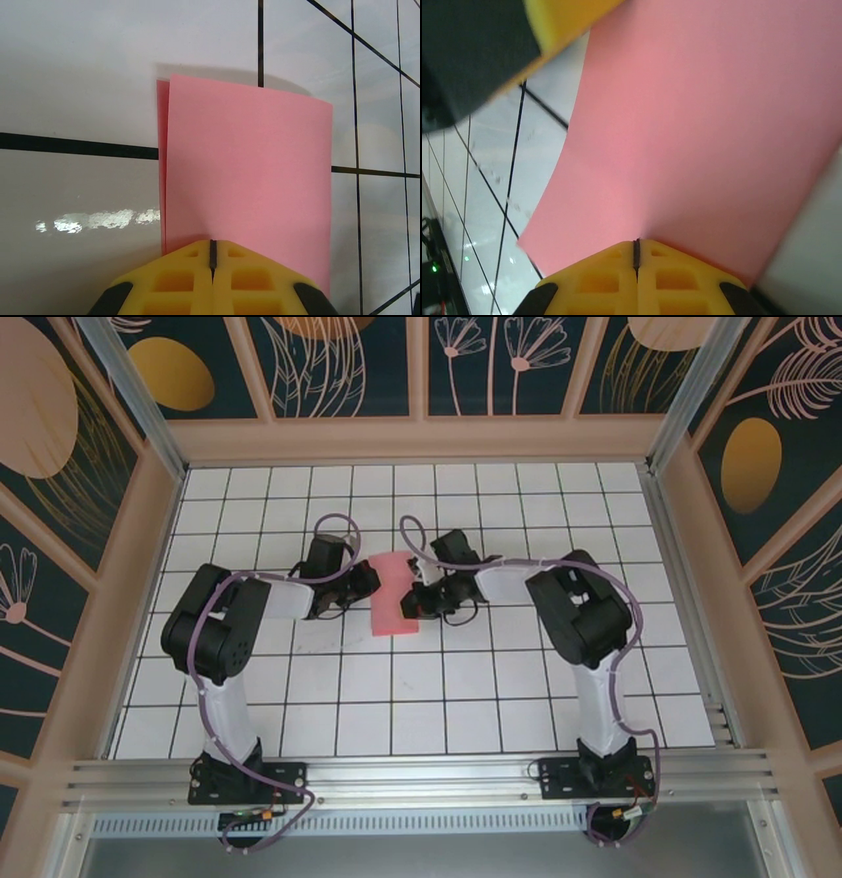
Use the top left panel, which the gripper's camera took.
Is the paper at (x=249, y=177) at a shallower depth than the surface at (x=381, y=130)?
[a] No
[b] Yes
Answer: b
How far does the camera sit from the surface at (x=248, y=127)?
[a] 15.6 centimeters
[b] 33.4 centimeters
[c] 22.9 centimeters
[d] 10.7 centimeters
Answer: d
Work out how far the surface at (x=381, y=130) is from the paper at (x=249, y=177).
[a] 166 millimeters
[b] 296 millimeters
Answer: a
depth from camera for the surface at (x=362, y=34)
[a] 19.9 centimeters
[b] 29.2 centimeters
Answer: a
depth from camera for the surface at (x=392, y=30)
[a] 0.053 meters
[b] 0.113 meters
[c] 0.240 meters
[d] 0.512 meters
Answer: c
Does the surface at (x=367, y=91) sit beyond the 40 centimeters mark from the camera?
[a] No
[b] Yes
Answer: a
